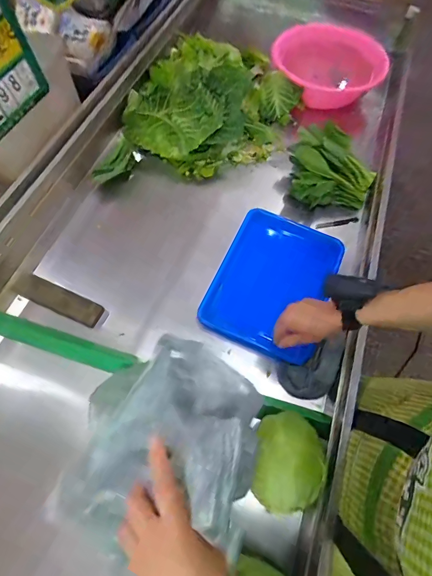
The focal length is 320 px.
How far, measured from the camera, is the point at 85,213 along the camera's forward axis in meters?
0.825

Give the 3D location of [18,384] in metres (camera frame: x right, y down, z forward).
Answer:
(-0.557, 0.272, 0.898)

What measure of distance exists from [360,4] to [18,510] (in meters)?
1.934

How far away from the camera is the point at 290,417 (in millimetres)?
510

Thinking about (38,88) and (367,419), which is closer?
(367,419)

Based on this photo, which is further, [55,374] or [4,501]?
[55,374]

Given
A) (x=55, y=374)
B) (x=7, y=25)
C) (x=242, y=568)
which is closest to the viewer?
(x=242, y=568)

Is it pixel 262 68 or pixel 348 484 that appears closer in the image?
pixel 348 484

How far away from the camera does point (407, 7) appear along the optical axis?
47.74 inches

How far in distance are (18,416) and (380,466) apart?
89.5cm

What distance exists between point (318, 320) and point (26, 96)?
70.2cm

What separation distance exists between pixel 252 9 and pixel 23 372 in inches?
62.09

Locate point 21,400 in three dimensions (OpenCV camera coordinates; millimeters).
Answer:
(-544, 315, 892)

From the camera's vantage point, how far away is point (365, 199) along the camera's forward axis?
83.4 cm

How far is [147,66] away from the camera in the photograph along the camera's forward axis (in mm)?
907

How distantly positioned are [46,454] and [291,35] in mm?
1472

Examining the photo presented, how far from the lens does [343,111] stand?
103.3cm

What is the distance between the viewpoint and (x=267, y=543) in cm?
55.9

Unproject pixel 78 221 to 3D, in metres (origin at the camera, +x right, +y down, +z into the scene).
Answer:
(-0.356, -0.171, 0.824)

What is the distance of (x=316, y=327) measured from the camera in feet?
1.632

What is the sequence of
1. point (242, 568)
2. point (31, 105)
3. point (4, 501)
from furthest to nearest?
1. point (4, 501)
2. point (31, 105)
3. point (242, 568)

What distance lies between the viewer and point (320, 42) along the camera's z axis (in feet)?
3.407

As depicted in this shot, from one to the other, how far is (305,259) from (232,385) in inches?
19.63
